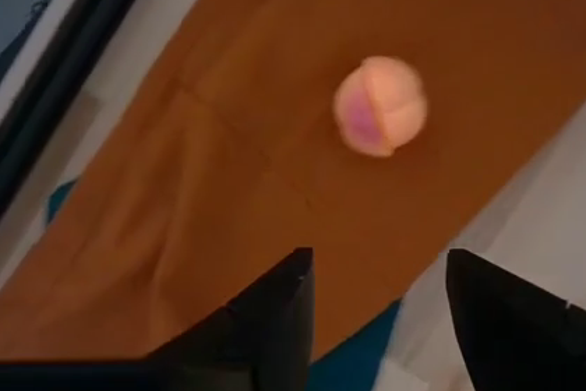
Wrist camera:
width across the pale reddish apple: 0.06 m
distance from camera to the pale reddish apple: 0.24 m
